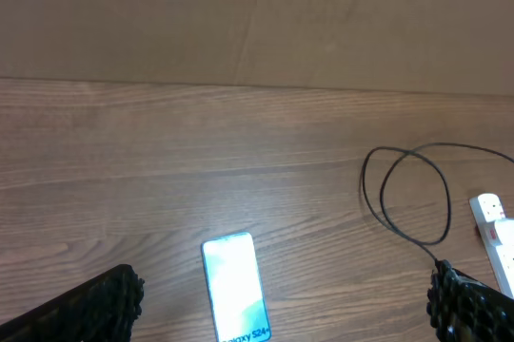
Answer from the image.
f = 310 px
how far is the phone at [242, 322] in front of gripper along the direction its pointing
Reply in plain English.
Roughly 229 millimetres.
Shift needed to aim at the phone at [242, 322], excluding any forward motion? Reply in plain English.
Adjust 66 millimetres to the left and 316 millimetres down.
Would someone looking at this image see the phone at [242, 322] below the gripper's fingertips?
Yes.
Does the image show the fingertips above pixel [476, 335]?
Yes.
